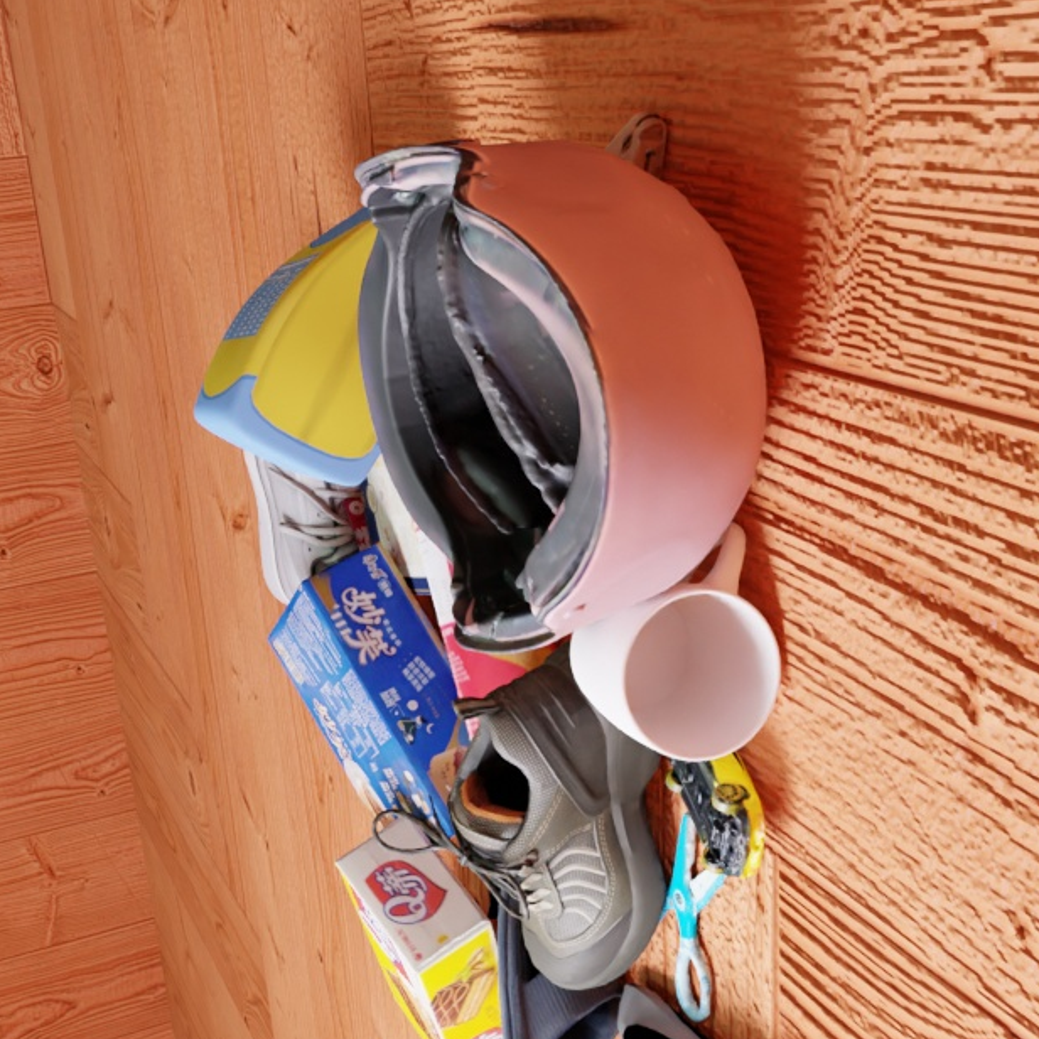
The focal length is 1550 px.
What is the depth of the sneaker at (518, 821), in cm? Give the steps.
Edge pixels: (456, 709), (665, 885)
Physical size across the view ≈ 15.1 cm
Apparent size = √((665 - 456)² + (885 - 709)²) = 273 px
Depth = focal length · physical size / apparent size = 1550 · 15.1 / 273 = 85.7 cm
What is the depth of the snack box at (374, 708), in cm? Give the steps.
Edge pixels: (302, 584), (452, 835)
Physical size across the view ≈ 21.3 cm
Apparent size = √((452 - 302)² + (835 - 584)²) = 292 px
Depth = focal length · physical size / apparent size = 1550 · 21.3 / 292 = 113.1 cm
